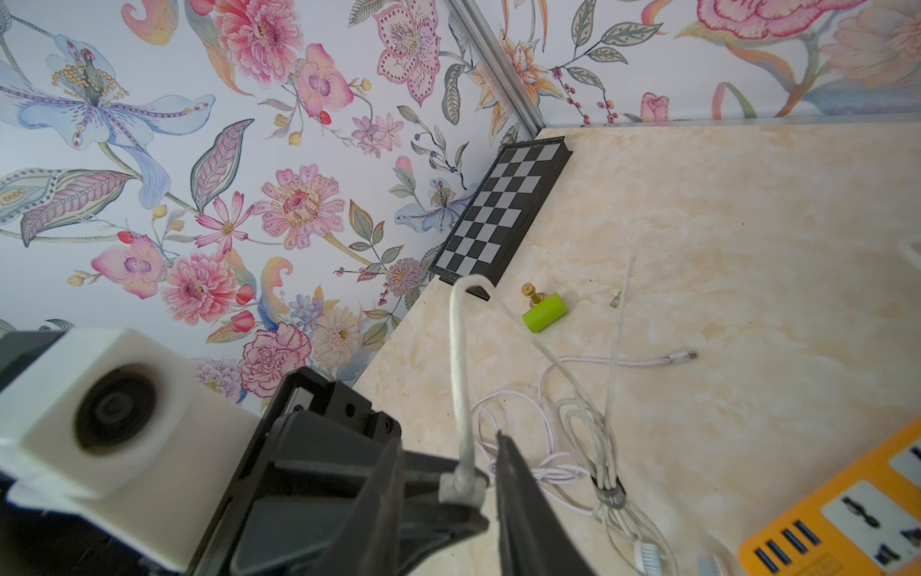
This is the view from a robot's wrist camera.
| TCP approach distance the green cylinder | 31.5 centimetres |
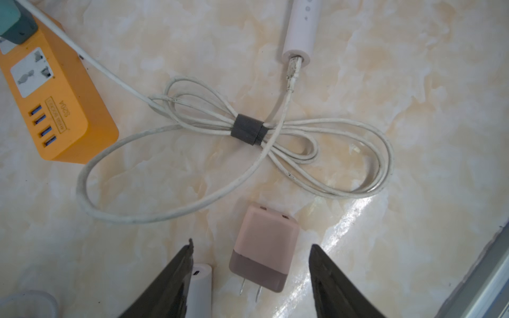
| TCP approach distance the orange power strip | 8.3 centimetres |
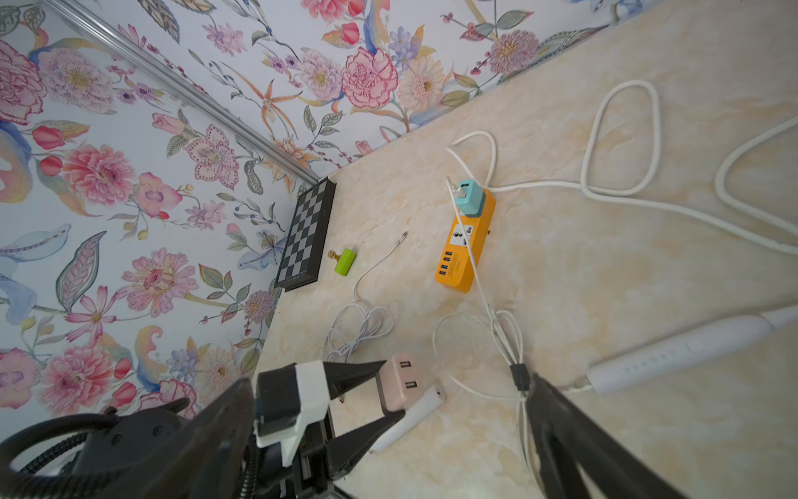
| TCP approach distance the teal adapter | 34.2 centimetres |
